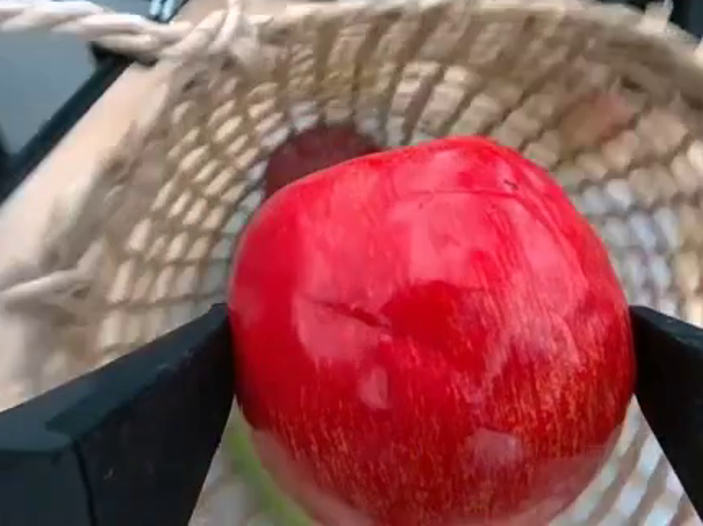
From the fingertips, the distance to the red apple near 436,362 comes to 27 mm.
